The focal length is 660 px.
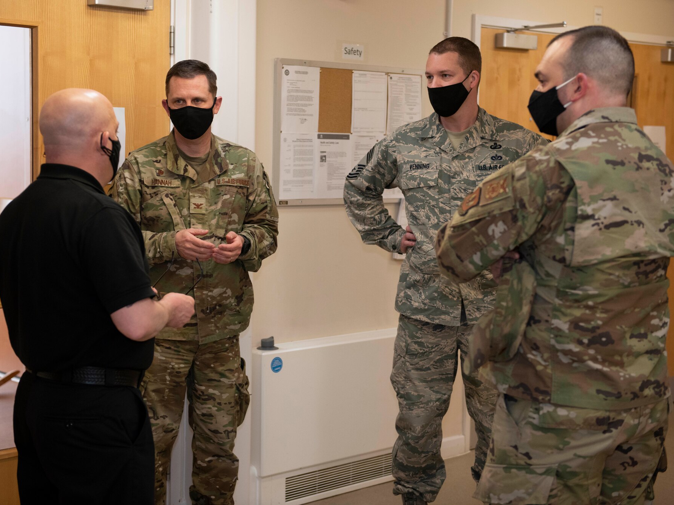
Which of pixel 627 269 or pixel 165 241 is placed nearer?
pixel 627 269

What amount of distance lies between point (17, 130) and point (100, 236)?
1406 millimetres

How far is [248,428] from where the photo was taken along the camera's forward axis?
282cm

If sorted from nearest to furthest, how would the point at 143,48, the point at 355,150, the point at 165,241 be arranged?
the point at 165,241 → the point at 143,48 → the point at 355,150

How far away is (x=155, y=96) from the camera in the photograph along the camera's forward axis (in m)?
2.68

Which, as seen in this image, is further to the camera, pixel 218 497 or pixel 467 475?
pixel 467 475

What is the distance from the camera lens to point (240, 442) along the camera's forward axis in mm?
2810

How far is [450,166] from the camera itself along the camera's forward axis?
2.46 m

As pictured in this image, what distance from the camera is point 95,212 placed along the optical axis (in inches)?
58.6

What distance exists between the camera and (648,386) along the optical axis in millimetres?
1529

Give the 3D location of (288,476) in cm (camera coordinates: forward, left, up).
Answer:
(298, 22, -102)

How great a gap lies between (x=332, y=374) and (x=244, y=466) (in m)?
0.56

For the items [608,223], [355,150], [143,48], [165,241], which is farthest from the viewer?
[355,150]

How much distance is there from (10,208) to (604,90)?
1.44 m

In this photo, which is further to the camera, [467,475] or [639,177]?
[467,475]

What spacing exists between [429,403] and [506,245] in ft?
3.65

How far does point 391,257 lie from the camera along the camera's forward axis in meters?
3.35

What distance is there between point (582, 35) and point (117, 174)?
1589 mm

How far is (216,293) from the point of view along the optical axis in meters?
2.39

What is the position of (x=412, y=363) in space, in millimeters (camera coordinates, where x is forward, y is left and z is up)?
(2466, -283, -417)

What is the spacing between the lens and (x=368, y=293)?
3.30 meters

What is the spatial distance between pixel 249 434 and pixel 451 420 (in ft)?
4.04

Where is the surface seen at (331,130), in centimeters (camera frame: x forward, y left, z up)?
(309, 3, 58)
